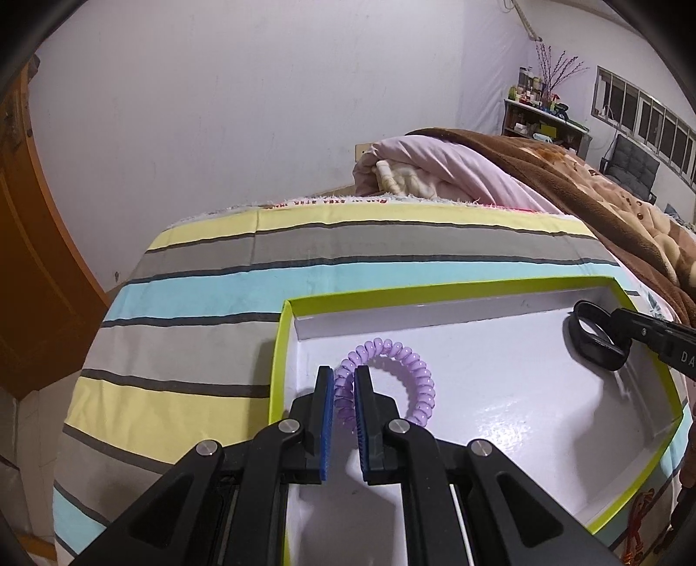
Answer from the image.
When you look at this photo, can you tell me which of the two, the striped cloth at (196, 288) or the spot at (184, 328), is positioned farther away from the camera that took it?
the striped cloth at (196, 288)
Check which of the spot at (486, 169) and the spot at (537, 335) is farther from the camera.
the spot at (486, 169)
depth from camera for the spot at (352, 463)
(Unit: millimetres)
109mm
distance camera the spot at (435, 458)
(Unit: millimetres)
62mm
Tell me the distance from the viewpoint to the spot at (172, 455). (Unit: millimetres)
106mm
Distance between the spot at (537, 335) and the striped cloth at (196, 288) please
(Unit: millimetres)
260mm
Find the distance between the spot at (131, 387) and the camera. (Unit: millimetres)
130mm
